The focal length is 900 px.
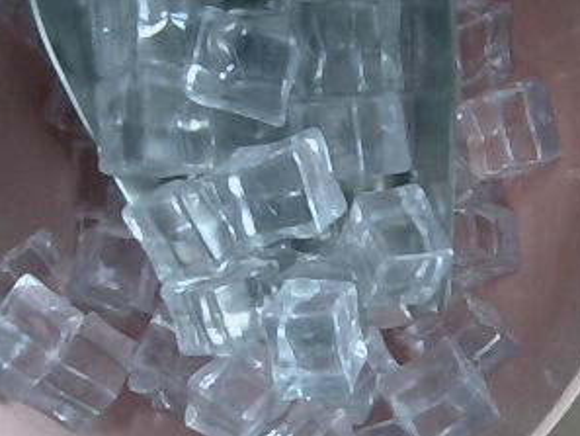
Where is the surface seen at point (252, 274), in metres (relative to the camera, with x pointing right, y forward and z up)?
(-0.009, 0.233, -0.015)

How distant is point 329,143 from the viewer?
0.23 meters

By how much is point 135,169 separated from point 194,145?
0.052 feet

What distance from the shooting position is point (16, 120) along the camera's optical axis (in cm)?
28.5

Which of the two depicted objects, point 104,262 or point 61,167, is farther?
point 61,167

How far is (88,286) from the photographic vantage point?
0.862 ft

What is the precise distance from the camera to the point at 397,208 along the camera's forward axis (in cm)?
22.6

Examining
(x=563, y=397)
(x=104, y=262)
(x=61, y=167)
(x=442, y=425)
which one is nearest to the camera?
(x=563, y=397)

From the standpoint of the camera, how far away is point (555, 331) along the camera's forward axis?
0.24 meters

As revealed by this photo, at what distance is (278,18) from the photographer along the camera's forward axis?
22.7 cm

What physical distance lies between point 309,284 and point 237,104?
0.05m

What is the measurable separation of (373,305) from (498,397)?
0.05 meters

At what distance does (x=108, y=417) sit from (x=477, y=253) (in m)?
0.12

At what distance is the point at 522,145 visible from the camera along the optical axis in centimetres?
25.8

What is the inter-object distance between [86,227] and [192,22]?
0.08 metres

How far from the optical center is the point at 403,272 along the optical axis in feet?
0.73

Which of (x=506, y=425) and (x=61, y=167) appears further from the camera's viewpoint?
(x=61, y=167)

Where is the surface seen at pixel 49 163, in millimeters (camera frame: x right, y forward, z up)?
(-75, 295, 17)

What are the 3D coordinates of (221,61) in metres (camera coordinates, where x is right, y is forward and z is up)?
(-0.016, 0.228, 0.038)

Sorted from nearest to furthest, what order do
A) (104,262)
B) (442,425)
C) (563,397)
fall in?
(563,397) → (442,425) → (104,262)

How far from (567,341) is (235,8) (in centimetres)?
12.0

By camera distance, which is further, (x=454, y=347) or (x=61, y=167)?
(x=61, y=167)

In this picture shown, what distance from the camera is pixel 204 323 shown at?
0.24 m
